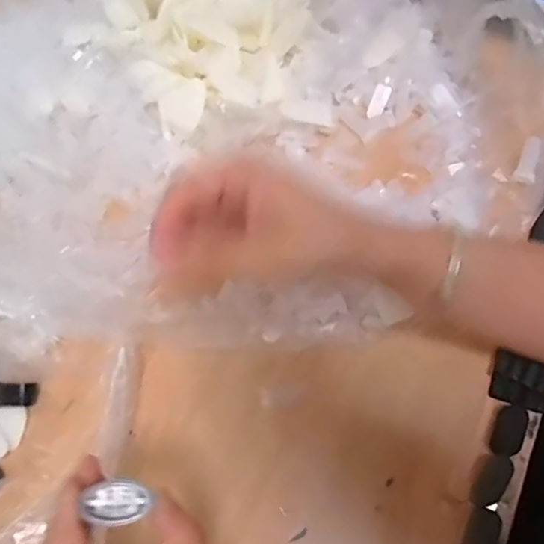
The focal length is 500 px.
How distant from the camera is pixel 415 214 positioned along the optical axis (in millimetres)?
419

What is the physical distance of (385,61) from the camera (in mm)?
462

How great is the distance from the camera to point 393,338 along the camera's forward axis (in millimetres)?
376

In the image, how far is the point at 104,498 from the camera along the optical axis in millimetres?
245

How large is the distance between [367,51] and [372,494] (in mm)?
385

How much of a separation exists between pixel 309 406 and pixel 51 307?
0.200 metres

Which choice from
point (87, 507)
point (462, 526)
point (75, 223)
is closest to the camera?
point (87, 507)

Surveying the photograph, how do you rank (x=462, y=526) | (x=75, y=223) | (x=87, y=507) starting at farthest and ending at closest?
(x=75, y=223) → (x=462, y=526) → (x=87, y=507)

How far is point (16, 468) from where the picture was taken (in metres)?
0.374

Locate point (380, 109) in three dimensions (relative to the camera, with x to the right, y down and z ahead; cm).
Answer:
(10.3, -15.0, 46.9)

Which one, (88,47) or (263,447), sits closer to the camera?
(263,447)

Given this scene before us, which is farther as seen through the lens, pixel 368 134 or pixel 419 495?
pixel 368 134

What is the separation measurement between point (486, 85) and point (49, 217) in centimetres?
39.3

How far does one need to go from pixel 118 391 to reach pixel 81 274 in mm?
103

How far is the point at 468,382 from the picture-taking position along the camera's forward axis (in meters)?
0.364

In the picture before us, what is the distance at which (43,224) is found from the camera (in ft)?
1.409

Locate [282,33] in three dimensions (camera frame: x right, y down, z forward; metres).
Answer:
(0.012, -0.211, 0.462)

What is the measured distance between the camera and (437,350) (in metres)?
0.372

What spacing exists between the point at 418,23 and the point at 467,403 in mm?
343

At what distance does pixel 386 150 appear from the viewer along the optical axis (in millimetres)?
454

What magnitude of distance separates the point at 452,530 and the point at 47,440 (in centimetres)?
30.4

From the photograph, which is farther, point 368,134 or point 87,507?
point 368,134

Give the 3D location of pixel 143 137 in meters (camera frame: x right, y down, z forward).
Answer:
(-0.109, -0.114, 0.453)
